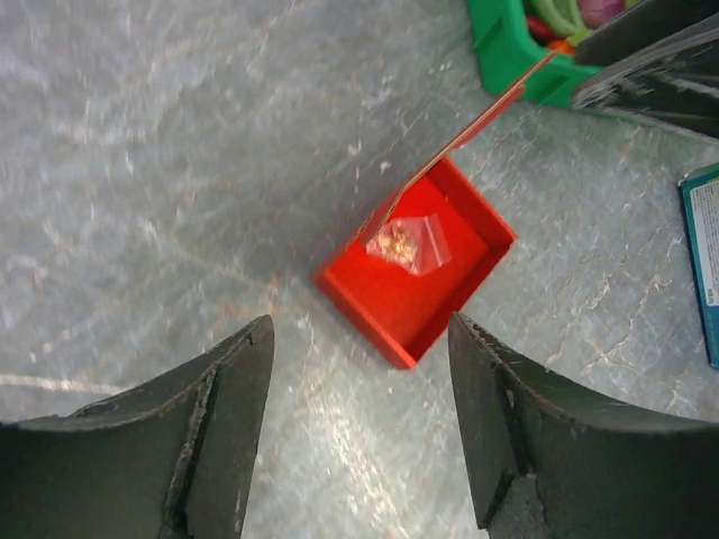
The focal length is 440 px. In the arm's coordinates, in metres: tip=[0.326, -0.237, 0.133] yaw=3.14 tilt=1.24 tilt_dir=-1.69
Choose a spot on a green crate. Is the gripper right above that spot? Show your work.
Green crate: pixel (508, 51)
Spot straight below the gripper: (293, 371)
Error right in the image ≈ 0.144 m
Error up in the image ≈ 0.241 m
Image right, in the arm's axes = (cos(yaw), sin(yaw)) = (cos(3.14), sin(3.14)) = (-1.000, 0.002)
Image up, in the arm's axes = (-sin(yaw), cos(yaw)) = (-0.002, -1.000)
Move = error right × image right + error up × image up = 0.144 × (-1.000, 0.002) + 0.241 × (-0.002, -1.000) = (-0.144, -0.241) m
New position = tip + move = (0.326, -0.237) + (-0.144, -0.241) = (0.182, -0.478) m
Length of the move = √((-0.144)² + (-0.241)²) = 0.281 m
Lined up (within 0.02 m)? 0.281 ≥ 0.02, so no
